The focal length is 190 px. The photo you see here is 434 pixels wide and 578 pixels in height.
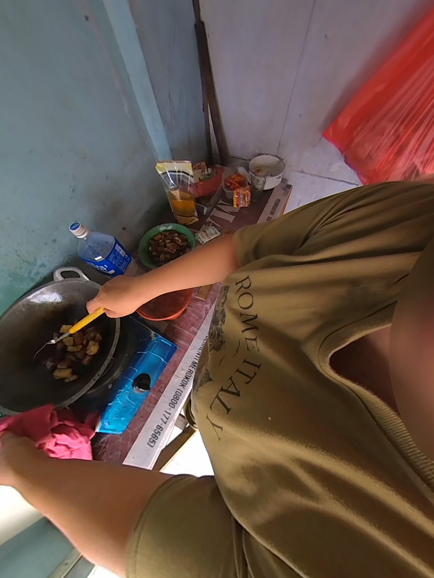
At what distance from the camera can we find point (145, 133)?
2.358 ft

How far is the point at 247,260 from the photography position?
12.06 inches

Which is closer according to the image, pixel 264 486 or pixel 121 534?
pixel 264 486

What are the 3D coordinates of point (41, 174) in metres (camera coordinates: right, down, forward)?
(-0.457, -0.299, 0.483)

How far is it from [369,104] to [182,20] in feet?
2.259

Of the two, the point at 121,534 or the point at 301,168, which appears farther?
the point at 301,168

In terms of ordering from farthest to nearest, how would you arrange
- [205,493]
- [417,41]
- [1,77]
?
[417,41]
[1,77]
[205,493]

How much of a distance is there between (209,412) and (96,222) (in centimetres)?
71.3

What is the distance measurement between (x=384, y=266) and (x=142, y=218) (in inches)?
35.53

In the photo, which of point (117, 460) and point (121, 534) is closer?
point (121, 534)

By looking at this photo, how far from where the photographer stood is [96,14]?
50.0cm

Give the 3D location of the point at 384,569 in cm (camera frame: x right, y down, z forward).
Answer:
(8.0, 13.5, 8.9)

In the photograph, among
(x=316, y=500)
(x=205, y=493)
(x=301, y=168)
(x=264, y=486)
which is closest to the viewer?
(x=316, y=500)

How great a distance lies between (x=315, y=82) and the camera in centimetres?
60.4

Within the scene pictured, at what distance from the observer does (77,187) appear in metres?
0.563

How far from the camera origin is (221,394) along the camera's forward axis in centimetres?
18.5

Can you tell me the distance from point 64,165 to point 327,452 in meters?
0.783

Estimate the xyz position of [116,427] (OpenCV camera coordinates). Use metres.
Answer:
(-0.273, 0.379, 0.505)

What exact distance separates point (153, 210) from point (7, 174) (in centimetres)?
49.9

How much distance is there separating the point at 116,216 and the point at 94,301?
1.647 ft

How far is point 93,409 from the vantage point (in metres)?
0.482

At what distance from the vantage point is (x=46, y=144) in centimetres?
47.5

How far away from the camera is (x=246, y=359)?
0.686 ft
